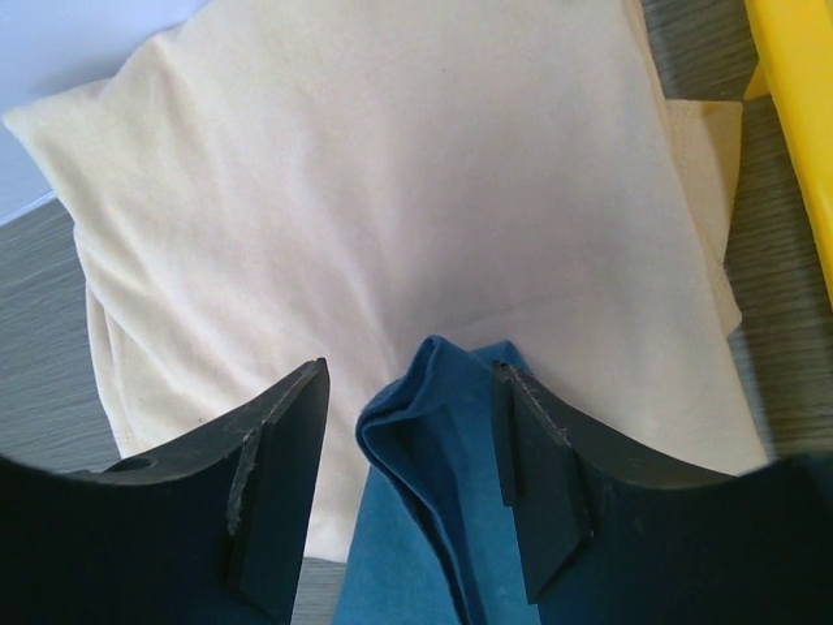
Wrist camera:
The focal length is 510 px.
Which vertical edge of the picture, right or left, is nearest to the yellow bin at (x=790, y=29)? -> right
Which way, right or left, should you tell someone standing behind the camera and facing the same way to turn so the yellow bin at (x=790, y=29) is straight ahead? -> right
